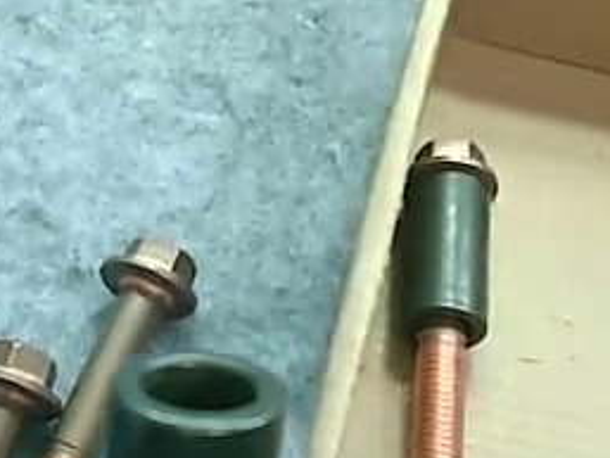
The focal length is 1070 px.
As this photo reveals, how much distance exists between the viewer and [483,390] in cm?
21.9

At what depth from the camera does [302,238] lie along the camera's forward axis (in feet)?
0.78

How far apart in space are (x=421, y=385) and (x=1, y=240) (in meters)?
0.09

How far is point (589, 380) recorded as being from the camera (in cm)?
22.3

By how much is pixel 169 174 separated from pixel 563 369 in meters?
0.10

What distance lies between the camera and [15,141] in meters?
0.24

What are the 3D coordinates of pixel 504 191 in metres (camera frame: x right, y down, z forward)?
(0.046, -0.009, 0.250)

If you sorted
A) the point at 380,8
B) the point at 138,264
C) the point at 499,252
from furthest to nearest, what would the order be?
1. the point at 380,8
2. the point at 499,252
3. the point at 138,264

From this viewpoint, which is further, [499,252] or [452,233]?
[499,252]

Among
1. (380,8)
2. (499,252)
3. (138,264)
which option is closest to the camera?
(138,264)

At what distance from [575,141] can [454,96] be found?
0.03m

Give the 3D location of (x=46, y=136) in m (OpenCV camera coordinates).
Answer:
(-0.059, -0.021, 0.244)

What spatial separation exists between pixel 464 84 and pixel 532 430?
0.302 feet

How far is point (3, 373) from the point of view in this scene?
19.2cm

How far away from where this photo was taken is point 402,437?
0.21m

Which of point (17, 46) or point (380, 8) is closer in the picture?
point (17, 46)

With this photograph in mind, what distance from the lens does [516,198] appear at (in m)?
0.25

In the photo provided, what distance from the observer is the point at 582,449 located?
0.21 meters

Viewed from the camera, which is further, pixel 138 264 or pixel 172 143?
pixel 172 143

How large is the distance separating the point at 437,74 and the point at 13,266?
0.373ft

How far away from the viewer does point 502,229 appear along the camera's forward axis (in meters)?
0.24

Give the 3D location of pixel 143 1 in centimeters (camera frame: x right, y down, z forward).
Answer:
(-4.1, -5.7, 27.3)

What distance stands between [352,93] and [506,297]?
0.213 feet
